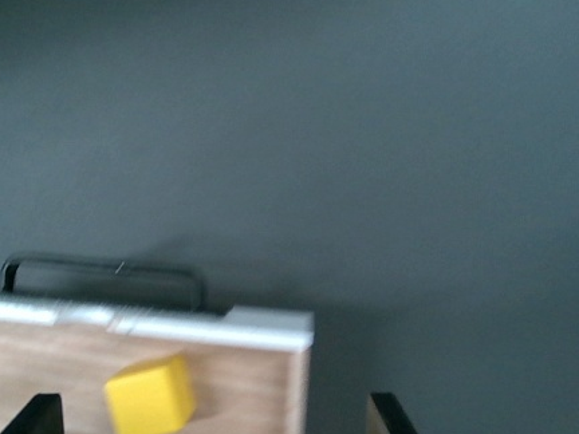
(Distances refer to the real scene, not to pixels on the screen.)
Q: Give me the direct distance from pixel column 465, row 169 to pixel column 14, row 73. No need to be exact.
A: 46 cm
Q: Give me the range from the camera to pixel column 516, row 342. No need to be exact.
A: 53 cm
Q: How far away from the viewer does pixel column 428, row 127 sit? No need to be exact.
A: 51 cm
Q: the depth at pixel column 346, row 189? No need to be exact.
A: 52 cm
Q: How far into the scene is pixel column 465, row 169, counting from the camera? No need to be exact.
A: 52 cm
Q: What is the depth value of pixel column 38, row 284? No need to be exact.
A: 52 cm
Q: How far are pixel column 38, row 284 and pixel column 428, row 127 from each other? No need to be exact.
A: 42 cm
Q: How far back from the lens is pixel column 303, row 308? No need to be exact.
A: 53 cm
